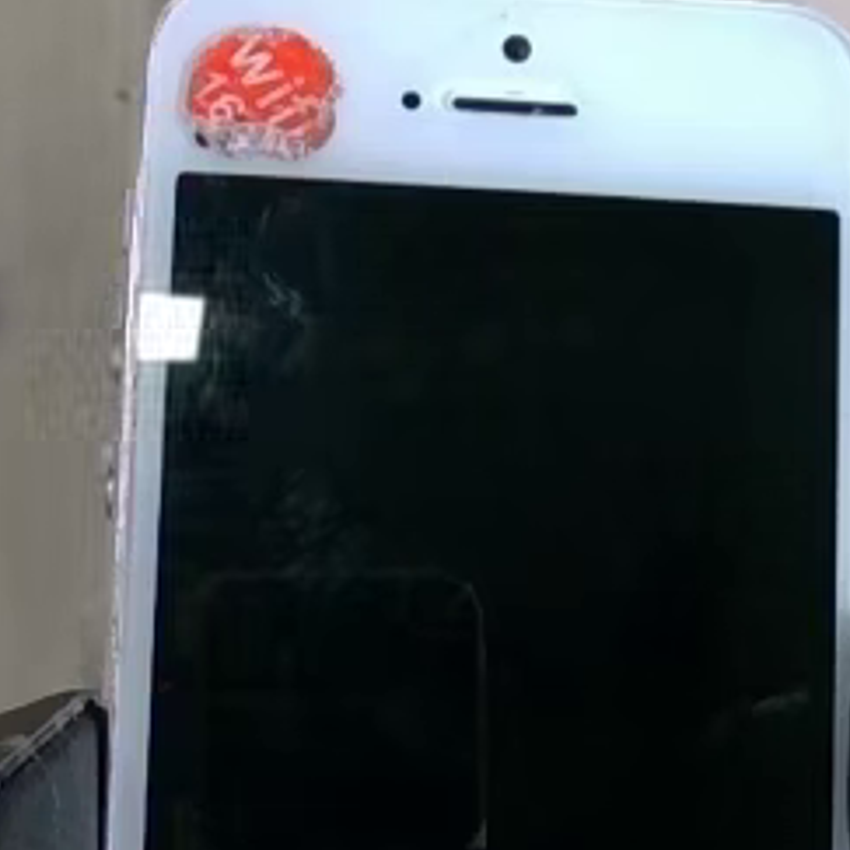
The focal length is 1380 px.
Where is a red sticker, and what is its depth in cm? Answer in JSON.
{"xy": [260, 78], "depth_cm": 10.2}
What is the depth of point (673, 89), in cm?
10.3
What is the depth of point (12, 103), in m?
0.11
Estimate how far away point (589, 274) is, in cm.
10.2
